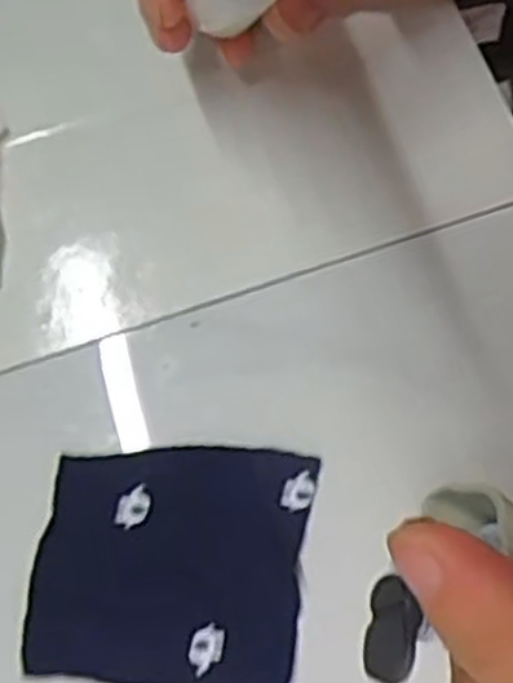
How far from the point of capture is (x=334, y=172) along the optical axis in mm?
266

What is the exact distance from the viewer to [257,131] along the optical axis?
27.2 cm

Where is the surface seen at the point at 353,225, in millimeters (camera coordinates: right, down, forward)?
(26, -31, 256)

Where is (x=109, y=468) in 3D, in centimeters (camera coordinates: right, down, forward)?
(-3.6, 3.1, 23.7)

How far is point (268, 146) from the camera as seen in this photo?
0.888ft

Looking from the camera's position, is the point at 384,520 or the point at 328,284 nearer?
the point at 384,520

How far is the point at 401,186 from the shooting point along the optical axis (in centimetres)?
25.7

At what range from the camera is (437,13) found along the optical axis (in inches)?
11.02

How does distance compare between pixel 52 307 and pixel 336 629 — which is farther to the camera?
pixel 52 307

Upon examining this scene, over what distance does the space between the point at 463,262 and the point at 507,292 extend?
0.01 meters

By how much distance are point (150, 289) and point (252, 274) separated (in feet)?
0.09

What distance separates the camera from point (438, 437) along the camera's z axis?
0.760 feet

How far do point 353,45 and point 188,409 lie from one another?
12.0 cm

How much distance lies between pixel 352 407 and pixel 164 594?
0.204ft

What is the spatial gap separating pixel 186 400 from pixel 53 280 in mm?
52

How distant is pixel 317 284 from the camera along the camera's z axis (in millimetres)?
251

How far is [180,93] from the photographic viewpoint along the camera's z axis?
0.28 metres

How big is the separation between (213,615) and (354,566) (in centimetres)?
3.4

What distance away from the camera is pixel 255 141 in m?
0.27

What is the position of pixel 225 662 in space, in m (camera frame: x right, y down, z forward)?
(-0.007, 0.071, 0.216)
